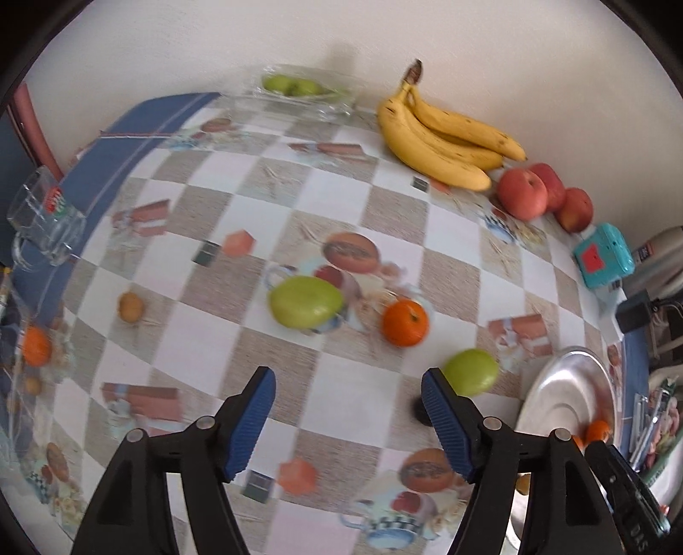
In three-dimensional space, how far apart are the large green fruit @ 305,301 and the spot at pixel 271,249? Looks like 3.0 inches.
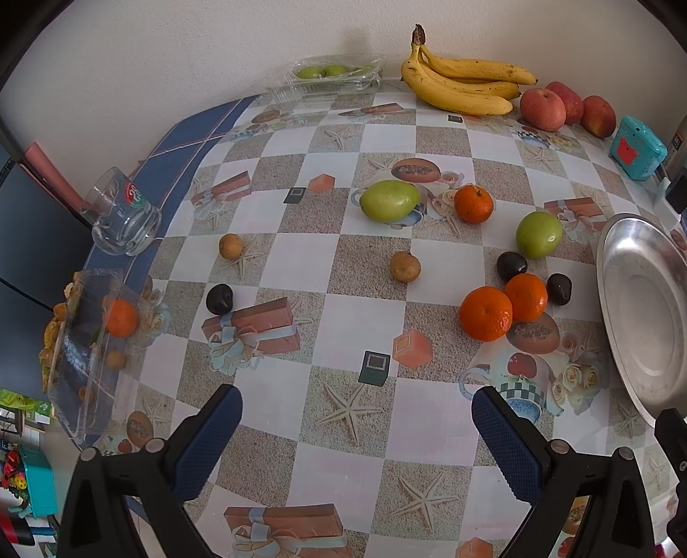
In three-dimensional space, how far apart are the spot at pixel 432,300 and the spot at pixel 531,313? Looks like 3.2 inches.
